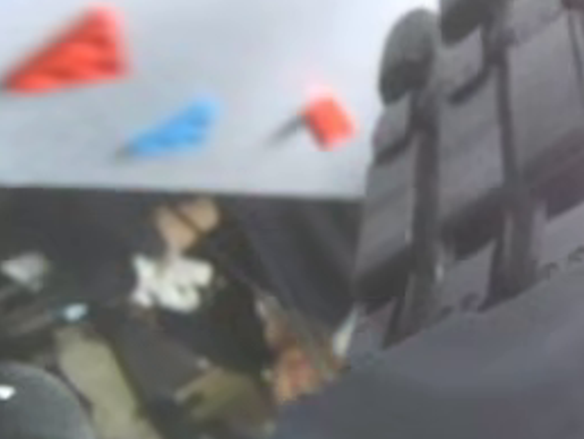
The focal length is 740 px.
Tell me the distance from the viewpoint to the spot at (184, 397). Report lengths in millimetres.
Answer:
2174 millimetres, roughly.
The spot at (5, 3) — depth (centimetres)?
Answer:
Roughly 28.5 centimetres.
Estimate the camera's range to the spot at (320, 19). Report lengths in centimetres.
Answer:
42.5 centimetres, roughly.
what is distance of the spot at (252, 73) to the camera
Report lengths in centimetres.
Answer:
Roughly 44.8 centimetres.
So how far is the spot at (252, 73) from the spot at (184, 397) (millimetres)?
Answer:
It's about 1835 millimetres.
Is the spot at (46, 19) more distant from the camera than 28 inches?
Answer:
no
